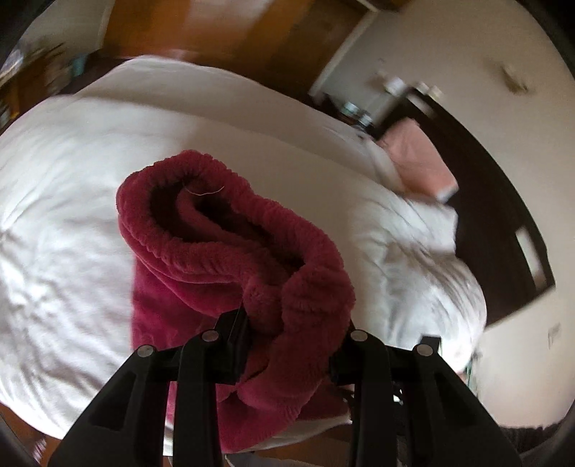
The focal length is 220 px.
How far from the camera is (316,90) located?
9.235 ft

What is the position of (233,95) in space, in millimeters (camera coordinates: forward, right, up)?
(982, -280, 762)

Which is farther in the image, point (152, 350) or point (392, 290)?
point (392, 290)

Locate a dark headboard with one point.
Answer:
(496, 216)

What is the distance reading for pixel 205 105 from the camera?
2.666 feet

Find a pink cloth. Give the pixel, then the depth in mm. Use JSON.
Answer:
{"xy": [417, 162], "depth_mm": 1193}

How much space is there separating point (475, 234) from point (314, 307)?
132.5 centimetres

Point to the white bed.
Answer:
(64, 223)

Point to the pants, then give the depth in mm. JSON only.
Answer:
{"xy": [230, 259], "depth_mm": 98}

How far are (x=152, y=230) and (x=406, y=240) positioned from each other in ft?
2.70

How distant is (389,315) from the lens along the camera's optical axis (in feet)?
1.68

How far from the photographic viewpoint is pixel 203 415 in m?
0.04

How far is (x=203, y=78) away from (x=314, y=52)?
229.0 centimetres

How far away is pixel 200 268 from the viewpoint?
0.10 meters

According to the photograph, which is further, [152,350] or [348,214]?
[348,214]

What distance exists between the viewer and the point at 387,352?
6.8 cm

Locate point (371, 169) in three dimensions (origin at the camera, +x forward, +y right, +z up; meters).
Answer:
(1.285, 0.543, 0.436)

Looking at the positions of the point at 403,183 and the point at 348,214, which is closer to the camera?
the point at 348,214

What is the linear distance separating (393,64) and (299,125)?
152.5 cm

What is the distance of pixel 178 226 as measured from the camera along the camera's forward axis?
0.11 meters

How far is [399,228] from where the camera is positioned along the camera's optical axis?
72.7 centimetres
